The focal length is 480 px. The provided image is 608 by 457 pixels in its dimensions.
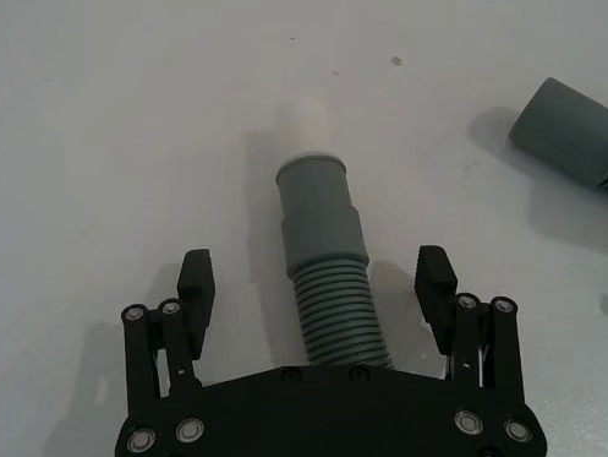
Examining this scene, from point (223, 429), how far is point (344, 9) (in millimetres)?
174

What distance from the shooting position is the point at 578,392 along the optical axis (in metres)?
0.144

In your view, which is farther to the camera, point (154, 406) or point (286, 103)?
point (286, 103)

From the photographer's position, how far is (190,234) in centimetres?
14.5

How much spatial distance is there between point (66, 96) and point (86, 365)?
0.090 metres

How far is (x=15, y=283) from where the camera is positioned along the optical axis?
13.1 centimetres

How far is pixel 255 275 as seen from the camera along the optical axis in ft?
0.470

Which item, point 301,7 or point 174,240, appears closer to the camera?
point 174,240

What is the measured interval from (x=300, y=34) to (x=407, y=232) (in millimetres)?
93

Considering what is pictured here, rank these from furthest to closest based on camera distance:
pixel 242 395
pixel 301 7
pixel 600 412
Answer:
1. pixel 301 7
2. pixel 600 412
3. pixel 242 395

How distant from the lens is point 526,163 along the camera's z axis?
0.592 feet

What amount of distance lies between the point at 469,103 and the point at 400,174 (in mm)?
50

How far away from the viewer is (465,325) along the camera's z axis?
0.415 ft

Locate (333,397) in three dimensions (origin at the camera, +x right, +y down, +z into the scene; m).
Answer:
(0.006, 0.032, 0.094)

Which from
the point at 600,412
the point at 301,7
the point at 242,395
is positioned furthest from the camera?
the point at 301,7

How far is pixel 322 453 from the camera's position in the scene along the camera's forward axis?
88mm

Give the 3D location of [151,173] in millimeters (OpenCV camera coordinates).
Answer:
(-49, -18, 152)

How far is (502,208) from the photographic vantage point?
16.9cm

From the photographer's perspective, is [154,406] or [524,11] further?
[524,11]

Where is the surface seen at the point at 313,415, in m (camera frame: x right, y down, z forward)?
(0.002, 0.035, 0.092)

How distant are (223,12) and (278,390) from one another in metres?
0.153

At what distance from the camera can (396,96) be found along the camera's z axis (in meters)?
0.184

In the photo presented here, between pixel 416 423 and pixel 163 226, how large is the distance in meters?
0.091
